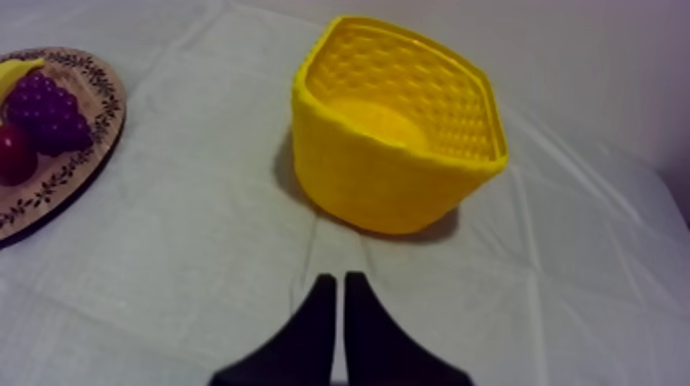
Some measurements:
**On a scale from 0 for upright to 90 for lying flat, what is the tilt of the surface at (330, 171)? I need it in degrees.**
9

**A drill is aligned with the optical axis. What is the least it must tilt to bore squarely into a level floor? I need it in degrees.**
45

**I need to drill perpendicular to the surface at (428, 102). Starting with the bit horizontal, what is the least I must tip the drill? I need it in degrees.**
10

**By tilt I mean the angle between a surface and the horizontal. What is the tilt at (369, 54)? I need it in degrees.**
86

